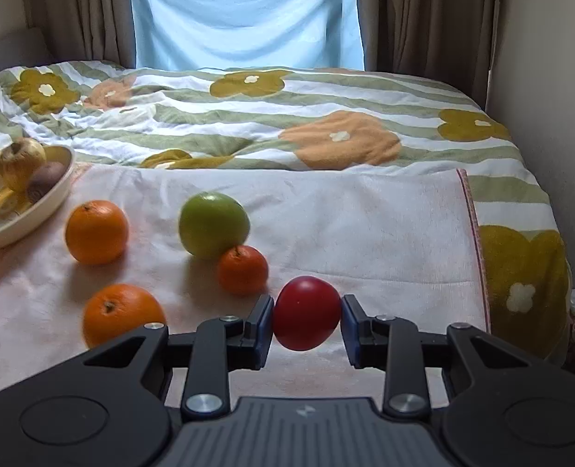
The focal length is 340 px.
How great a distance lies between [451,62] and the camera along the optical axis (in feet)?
3.84

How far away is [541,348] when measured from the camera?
0.44 metres

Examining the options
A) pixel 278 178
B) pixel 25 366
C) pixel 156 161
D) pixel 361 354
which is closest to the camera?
pixel 361 354

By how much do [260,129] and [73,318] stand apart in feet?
2.31

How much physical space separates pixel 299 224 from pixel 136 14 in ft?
5.59

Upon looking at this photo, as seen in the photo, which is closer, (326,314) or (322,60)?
(326,314)

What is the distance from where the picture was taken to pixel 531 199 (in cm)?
53.2

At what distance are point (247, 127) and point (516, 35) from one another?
3.153 ft

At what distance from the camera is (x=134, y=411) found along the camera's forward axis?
0.05m

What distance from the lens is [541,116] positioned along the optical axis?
2.516 ft

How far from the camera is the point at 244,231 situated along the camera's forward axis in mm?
256

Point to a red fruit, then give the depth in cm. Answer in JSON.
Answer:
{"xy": [307, 312], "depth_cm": 13.5}

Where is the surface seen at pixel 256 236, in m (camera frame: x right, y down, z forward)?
(-0.026, 0.003, 0.291)

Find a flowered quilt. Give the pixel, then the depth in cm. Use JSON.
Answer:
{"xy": [254, 122], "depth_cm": 86.7}

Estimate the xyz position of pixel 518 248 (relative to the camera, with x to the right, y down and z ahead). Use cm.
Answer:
(36.4, 2.7, 46.1)

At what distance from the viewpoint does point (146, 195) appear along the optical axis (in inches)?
13.41

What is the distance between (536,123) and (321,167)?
2.306 ft

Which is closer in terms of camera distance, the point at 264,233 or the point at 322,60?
the point at 264,233

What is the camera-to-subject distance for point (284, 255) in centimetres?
27.3
